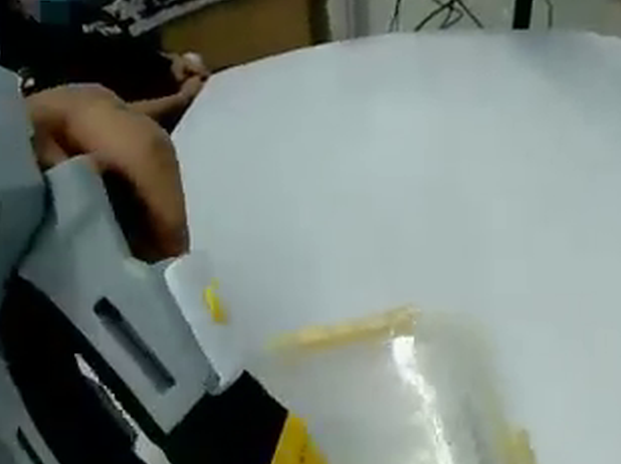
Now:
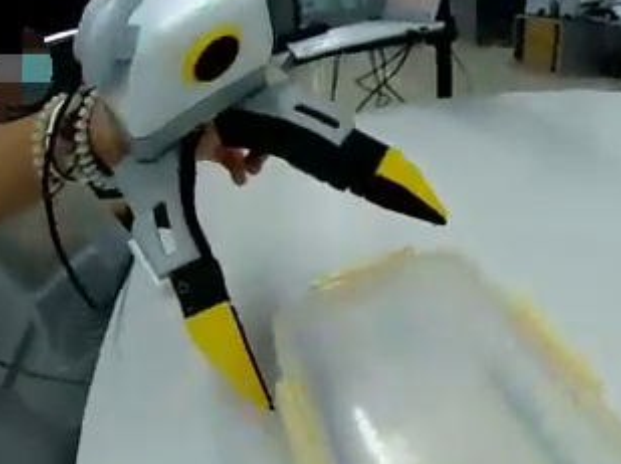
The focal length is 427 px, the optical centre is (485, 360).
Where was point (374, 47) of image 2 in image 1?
out of view
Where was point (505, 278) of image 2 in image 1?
[535, 296]
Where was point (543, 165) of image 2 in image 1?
[613, 138]
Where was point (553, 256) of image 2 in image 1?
[598, 274]
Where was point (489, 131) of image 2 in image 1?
[560, 79]
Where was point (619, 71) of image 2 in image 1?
out of view
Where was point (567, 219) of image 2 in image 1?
out of view
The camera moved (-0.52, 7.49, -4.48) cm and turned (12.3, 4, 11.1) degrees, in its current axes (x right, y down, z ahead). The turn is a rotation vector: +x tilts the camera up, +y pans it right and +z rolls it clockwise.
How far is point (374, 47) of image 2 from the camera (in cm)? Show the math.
Same point in image 1: out of view, so can't triangulate
Depth by eye: about 56.6 cm
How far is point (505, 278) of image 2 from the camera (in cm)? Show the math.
Same point in image 1: (535, 296)
Lens distortion: small
Without the rotation = (535, 296) rotated by (-12.3, -4, -11.1) degrees = (500, 382)
Shift in y = 382 - 278 = 104 px
Pixels from centre = 382 - 360 = 22 px
Depth = (focal length * move down - pixels from centre * move ahead) / shift = (427 * 7.49 - 22 * (-4.48)) / 104 = (3198.23 - (-98.56)) / 104 = 3296.79 / 104 = 31.7 cm
